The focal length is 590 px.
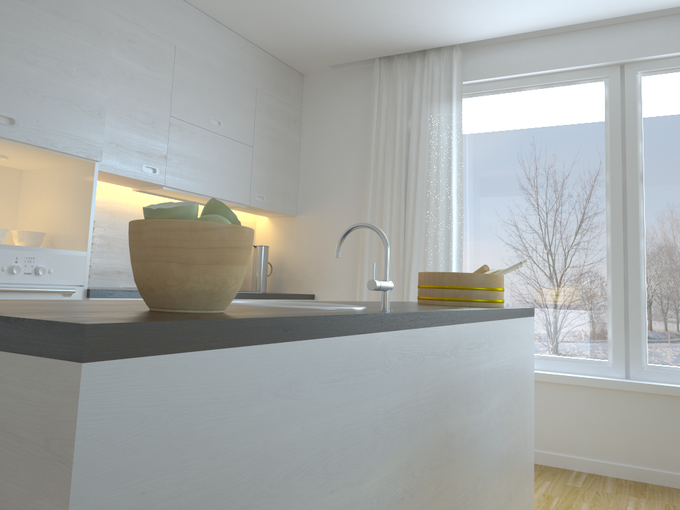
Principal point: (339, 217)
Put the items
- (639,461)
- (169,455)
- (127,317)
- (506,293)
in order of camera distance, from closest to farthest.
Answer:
1. (169,455)
2. (127,317)
3. (639,461)
4. (506,293)

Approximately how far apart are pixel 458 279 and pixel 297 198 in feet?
7.80

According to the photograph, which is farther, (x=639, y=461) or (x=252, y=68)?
(x=252, y=68)

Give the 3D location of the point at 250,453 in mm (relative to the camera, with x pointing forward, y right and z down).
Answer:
(843, -129, 339)

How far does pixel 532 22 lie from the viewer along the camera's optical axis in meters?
3.68

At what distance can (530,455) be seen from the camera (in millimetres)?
2539

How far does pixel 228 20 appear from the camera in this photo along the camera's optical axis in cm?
383

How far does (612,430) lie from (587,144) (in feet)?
5.67

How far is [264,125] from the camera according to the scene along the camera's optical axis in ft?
14.0

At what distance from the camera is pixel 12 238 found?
9.83 feet

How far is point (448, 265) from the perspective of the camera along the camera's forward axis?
153 inches

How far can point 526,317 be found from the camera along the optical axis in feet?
8.34

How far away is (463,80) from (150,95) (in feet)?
6.88

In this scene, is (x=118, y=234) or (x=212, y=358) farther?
(x=118, y=234)

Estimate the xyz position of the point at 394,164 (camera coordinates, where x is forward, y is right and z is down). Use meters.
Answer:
(4.19, 0.39, -0.38)

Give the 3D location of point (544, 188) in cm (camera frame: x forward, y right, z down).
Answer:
(383, 133, -19)

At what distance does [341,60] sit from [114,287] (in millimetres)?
2293

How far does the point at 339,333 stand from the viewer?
1.08 m

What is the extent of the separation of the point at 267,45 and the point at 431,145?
1.37 m

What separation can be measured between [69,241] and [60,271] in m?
0.23

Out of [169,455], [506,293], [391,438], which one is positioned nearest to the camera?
[169,455]

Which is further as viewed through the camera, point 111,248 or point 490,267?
point 490,267

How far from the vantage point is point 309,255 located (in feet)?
14.8
